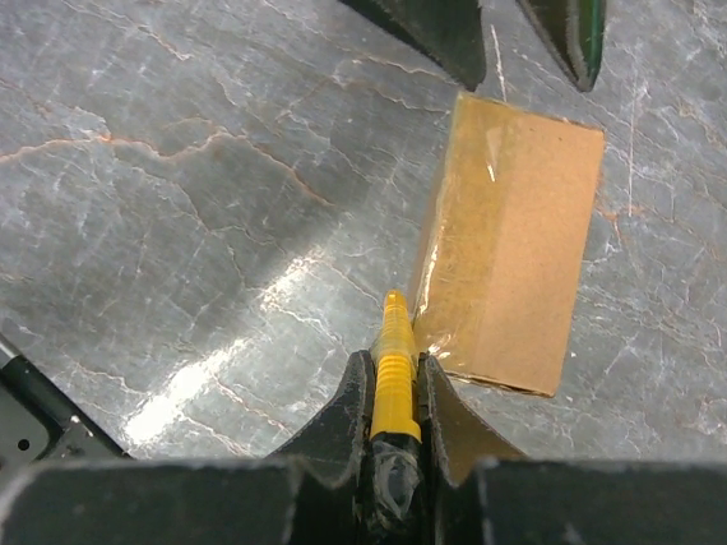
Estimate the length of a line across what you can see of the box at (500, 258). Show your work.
Actual span: about 10.7 cm
Edges: (474, 379), (533, 114)
Apparent span = sqrt((533 - 474)^2 + (379 - 114)^2) = 271 px
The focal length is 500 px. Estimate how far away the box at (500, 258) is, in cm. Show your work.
Distance = focal length * actual span / apparent span = 500 * 10.7 / 271 = 19.7 cm
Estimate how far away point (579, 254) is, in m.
0.19
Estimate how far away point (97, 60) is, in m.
0.29
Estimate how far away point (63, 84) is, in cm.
28.9
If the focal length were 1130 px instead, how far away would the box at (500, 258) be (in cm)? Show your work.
Distance = focal length * actual span / apparent span = 1130 * 10.7 / 271 = 44.6 cm
